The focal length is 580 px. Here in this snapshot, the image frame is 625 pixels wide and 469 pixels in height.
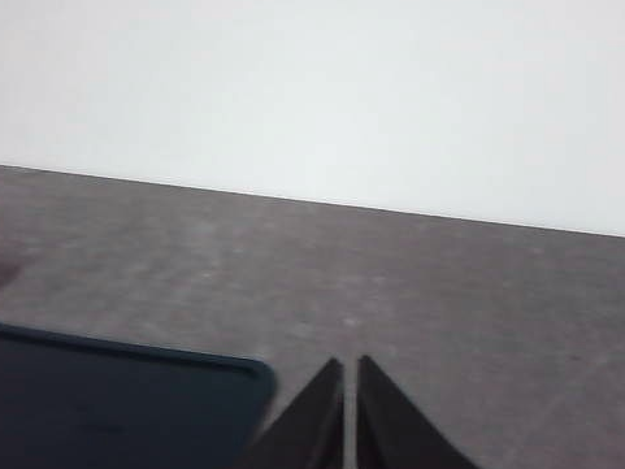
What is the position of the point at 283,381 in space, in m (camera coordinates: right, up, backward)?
(-0.021, -0.108, -0.433)

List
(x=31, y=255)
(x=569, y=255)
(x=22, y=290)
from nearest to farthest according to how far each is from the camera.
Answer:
(x=22, y=290) < (x=31, y=255) < (x=569, y=255)

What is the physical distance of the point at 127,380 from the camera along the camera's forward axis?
0.42m

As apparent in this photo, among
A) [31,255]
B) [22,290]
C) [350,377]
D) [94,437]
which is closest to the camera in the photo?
[94,437]

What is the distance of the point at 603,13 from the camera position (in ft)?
2.04

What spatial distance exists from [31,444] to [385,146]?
502 mm

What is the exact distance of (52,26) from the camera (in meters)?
0.74

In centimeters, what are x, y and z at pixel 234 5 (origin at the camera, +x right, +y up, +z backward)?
(-9.0, 26.7, -69.2)

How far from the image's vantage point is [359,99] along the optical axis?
707 millimetres

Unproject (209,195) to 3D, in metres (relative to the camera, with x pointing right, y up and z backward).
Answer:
(-0.134, 0.051, -0.774)

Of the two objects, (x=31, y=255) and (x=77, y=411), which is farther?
(x=31, y=255)

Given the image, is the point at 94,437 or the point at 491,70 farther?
the point at 491,70

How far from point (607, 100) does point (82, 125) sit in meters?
0.65

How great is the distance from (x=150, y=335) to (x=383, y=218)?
0.35 metres

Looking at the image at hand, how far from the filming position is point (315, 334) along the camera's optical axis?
1.610ft

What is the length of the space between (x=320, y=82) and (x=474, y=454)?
476mm

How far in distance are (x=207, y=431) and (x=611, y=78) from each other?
0.57m

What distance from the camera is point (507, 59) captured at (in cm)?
65.8

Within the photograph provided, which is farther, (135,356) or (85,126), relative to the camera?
(85,126)

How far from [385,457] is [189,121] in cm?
71.8

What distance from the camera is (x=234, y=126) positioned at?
750 mm

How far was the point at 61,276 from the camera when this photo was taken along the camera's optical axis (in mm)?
562

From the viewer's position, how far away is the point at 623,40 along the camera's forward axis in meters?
0.63
